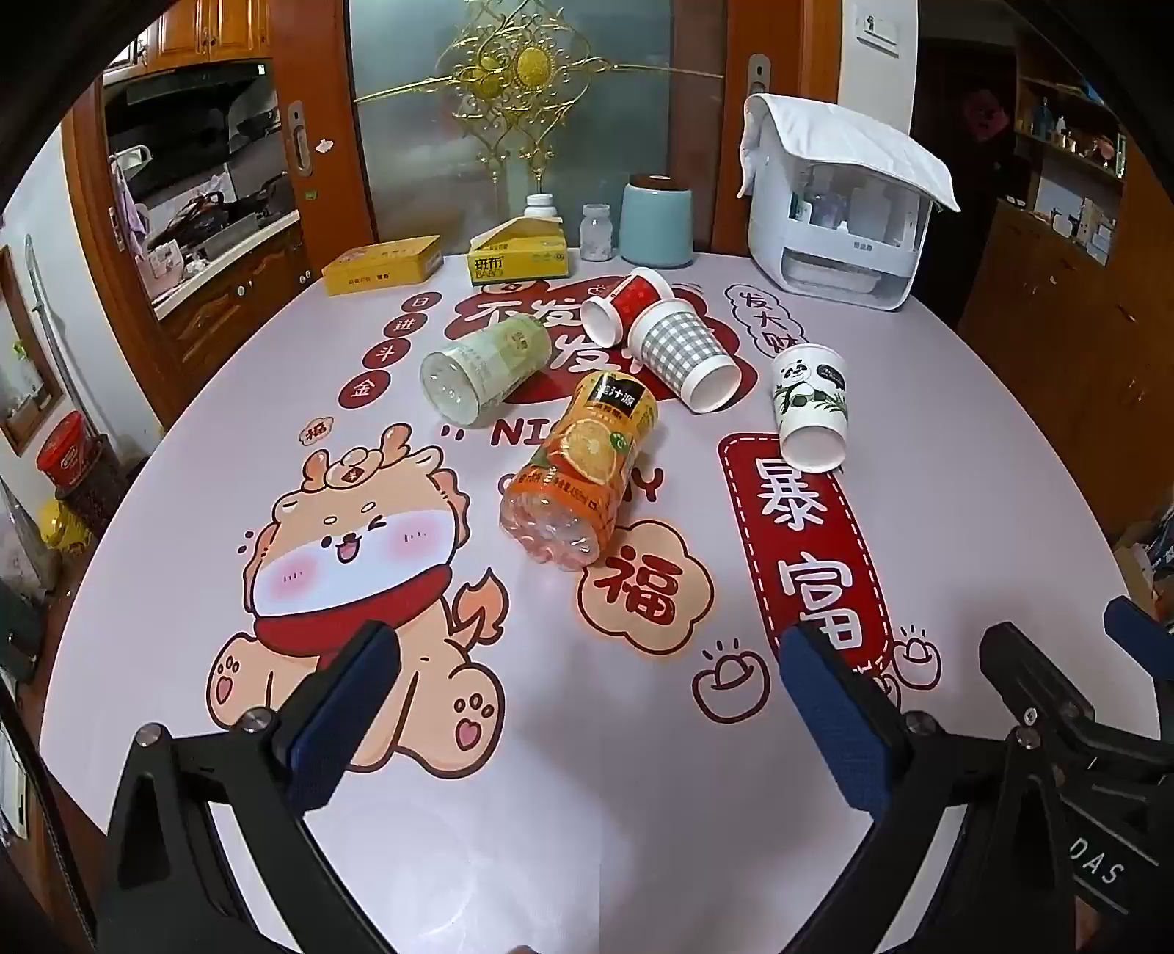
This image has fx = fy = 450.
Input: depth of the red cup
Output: ~40.2 cm.
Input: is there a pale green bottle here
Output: Yes.
